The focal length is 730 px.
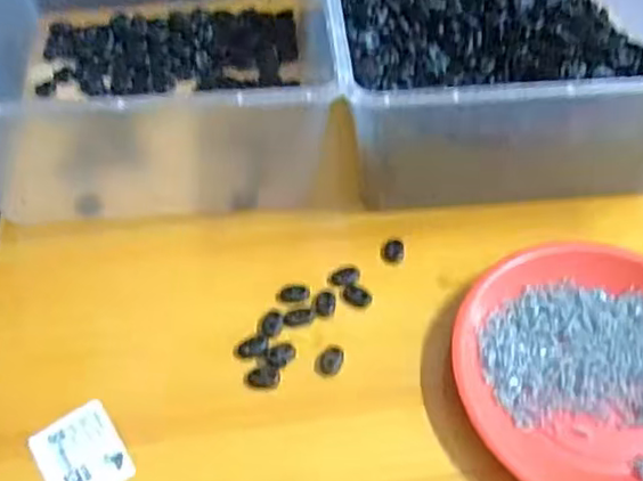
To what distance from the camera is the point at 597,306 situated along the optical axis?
52.7 centimetres

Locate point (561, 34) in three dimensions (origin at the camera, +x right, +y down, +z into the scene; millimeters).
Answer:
(217, -186, 650)

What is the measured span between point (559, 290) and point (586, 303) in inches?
0.82

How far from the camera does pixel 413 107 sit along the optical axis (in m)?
0.471

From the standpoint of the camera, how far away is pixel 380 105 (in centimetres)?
46.8

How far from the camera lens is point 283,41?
0.712m

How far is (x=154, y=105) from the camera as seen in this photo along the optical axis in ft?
2.131

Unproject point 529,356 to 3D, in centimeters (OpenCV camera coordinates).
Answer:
(14.2, 7.9, 50.4)

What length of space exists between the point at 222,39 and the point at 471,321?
380 millimetres

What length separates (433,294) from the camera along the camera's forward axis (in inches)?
21.42

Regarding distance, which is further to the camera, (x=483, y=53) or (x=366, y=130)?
(x=483, y=53)

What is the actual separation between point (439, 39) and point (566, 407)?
1.170ft

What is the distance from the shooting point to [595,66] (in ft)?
1.975

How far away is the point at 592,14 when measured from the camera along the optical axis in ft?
2.188

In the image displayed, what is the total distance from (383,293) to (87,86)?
0.355 m

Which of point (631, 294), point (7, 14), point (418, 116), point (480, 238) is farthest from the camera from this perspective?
point (7, 14)

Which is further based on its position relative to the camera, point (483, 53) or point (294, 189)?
point (483, 53)

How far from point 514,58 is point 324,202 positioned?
23.0 cm

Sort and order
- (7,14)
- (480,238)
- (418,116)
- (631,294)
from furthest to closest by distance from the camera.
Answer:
1. (7,14)
2. (480,238)
3. (631,294)
4. (418,116)

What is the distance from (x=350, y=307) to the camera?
0.539 meters

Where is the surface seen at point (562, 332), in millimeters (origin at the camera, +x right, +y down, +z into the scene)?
(169, 64, 515)

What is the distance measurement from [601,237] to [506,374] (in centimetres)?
17.3
